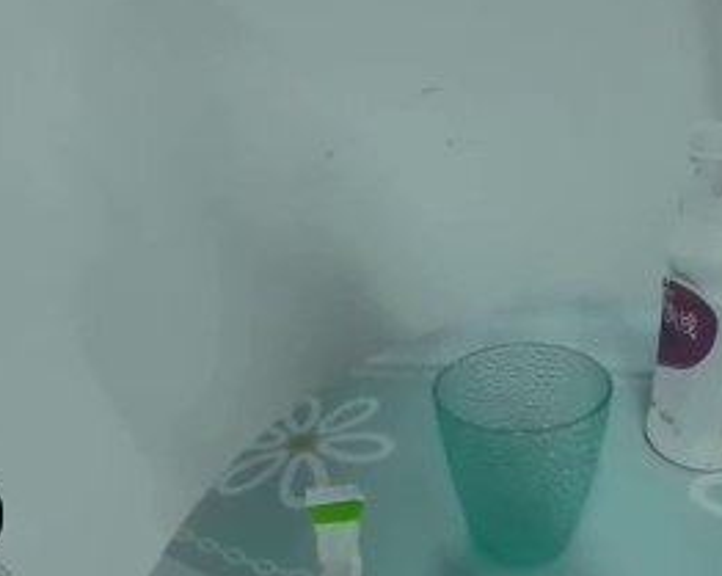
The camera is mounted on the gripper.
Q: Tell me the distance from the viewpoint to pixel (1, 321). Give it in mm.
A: 581 millimeters
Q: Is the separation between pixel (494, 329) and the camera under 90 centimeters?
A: Yes
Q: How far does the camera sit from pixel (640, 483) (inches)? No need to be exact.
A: 8 inches
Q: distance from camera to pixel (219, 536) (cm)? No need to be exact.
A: 24 centimeters
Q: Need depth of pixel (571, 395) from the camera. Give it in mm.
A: 171 millimeters
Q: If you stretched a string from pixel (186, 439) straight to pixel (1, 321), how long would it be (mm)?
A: 389 millimeters
